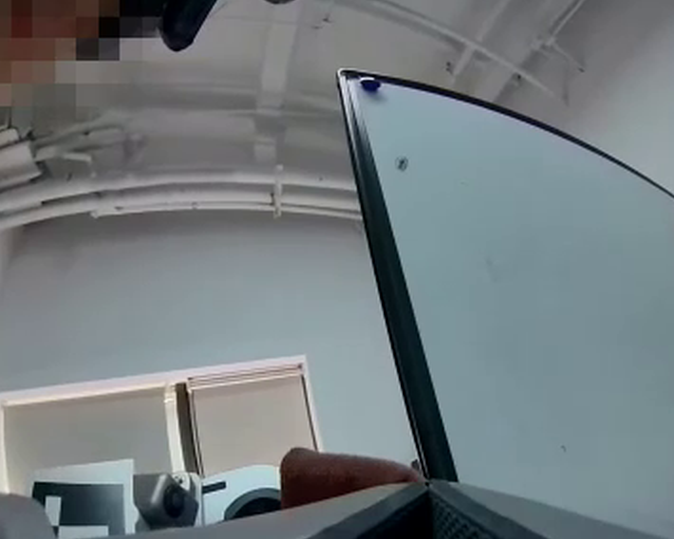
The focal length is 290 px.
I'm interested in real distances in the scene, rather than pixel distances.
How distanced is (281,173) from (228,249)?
0.638 m

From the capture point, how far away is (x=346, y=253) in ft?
7.303

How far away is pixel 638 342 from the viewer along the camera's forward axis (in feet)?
0.727

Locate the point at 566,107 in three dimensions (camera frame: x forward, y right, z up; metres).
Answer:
(1.505, 1.421, 1.223)

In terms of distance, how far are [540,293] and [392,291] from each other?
0.519 feet

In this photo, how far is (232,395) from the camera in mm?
1671

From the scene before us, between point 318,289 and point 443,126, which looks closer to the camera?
point 443,126

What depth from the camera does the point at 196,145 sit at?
234.0cm

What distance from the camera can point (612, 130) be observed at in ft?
3.904

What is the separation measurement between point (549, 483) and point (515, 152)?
0.434 meters

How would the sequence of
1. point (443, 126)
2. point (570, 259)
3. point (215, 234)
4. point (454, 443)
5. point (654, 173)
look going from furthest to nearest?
point (215, 234) > point (654, 173) > point (443, 126) > point (570, 259) > point (454, 443)

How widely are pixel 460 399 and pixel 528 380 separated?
0.236 ft

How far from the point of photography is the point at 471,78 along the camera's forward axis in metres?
1.984

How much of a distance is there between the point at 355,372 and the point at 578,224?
1.675 meters

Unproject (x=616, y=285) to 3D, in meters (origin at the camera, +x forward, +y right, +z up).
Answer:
(0.266, 0.359, 0.001)

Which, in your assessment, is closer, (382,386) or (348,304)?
(382,386)

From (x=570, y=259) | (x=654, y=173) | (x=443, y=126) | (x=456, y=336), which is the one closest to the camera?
(x=456, y=336)

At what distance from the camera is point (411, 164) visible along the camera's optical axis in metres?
0.310

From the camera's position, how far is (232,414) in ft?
5.304

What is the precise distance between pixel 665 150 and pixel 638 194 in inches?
45.00

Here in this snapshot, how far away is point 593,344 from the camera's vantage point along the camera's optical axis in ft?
0.703

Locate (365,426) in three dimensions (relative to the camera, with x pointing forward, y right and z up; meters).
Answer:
(1.624, 0.137, -0.967)

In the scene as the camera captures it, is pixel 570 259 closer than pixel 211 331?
Yes
